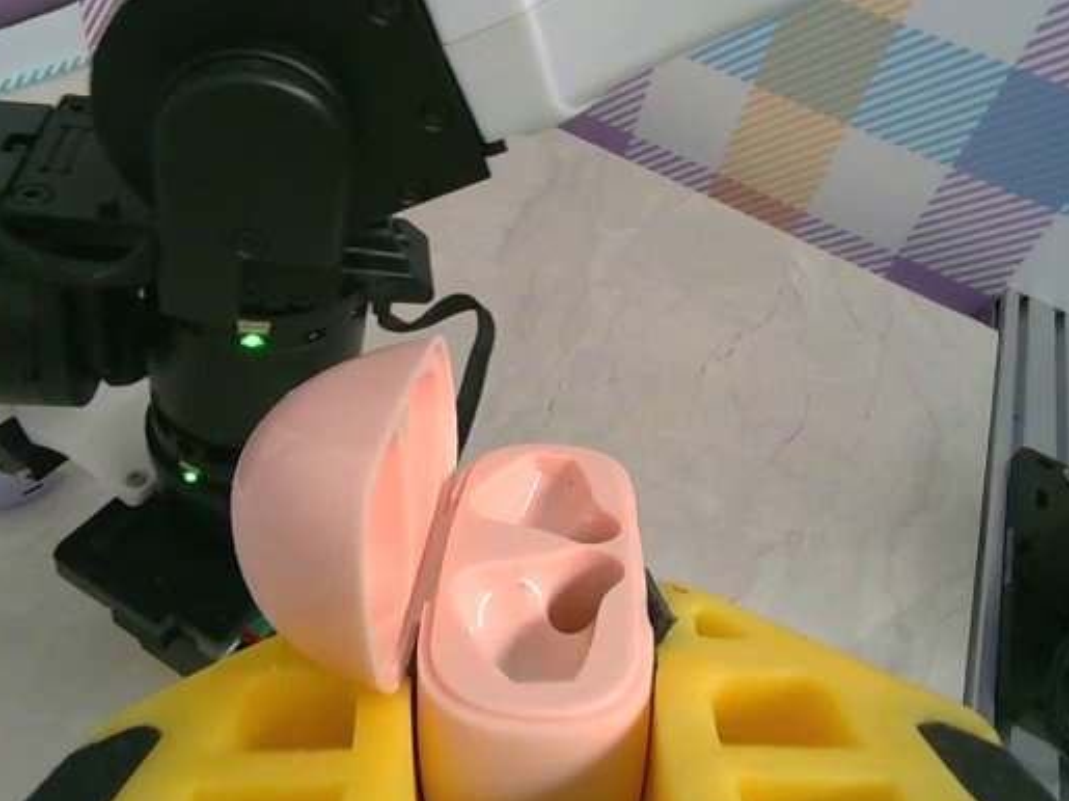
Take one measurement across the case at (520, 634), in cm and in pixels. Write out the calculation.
Physical size: about 4.4 cm
Endpoints: (312, 382), (642, 782)
Apparent size = sqrt((642 - 312)^2 + (782 - 382)^2) = 519 px
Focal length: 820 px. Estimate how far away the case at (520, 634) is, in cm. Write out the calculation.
Depth = focal length * physical size / apparent size = 820 * 4.4 / 519 = 7.0 cm
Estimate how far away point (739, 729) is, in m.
0.07
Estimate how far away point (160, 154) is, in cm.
14.0
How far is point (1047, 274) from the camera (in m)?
0.67
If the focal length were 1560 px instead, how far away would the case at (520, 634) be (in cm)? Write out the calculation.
Depth = focal length * physical size / apparent size = 1560 * 4.4 / 519 = 13.2 cm
